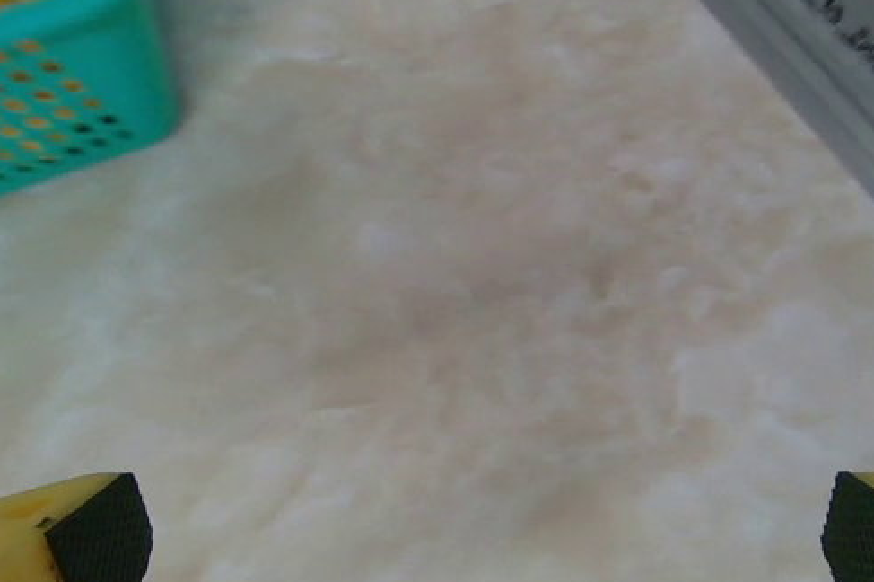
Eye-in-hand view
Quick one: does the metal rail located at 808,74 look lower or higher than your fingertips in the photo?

Higher.

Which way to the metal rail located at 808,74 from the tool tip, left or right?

Right.

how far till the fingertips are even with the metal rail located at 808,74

10.7 inches.

